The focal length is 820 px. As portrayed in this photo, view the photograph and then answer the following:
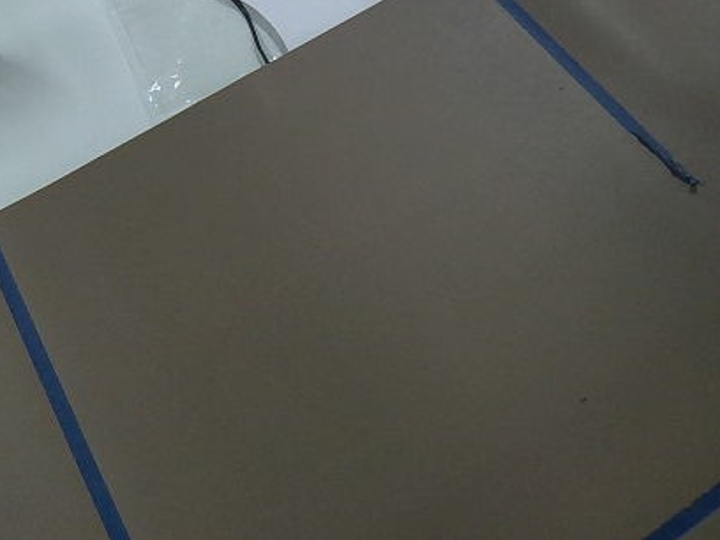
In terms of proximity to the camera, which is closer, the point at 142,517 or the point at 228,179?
the point at 142,517

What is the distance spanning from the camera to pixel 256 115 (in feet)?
1.892

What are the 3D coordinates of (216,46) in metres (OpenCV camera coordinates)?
(-0.131, -0.203, 0.738)

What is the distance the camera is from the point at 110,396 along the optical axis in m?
0.502

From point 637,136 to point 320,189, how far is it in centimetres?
21.4

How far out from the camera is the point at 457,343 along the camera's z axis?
0.493m

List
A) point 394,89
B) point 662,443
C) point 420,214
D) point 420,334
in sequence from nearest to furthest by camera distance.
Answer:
point 662,443, point 420,334, point 420,214, point 394,89

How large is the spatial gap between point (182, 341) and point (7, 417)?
0.112 meters

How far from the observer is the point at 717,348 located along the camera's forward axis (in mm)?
475

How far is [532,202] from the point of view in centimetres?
52.6

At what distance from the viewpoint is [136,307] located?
0.525 m

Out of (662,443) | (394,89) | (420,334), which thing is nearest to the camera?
(662,443)

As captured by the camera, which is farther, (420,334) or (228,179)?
(228,179)

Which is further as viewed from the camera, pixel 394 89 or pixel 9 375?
pixel 394 89

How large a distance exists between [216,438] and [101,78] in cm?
40.0

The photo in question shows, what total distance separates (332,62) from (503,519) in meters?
0.331

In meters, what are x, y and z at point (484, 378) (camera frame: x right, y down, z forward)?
(0.073, 0.063, 0.483)

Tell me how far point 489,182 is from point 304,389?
0.588ft

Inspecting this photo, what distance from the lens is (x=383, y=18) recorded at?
60.0 cm

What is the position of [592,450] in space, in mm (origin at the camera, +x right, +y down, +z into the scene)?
(129, 100, 459)

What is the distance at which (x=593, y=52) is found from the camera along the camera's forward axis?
56.8 centimetres

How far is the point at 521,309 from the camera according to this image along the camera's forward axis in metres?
0.497

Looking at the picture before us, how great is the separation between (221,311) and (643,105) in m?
0.311
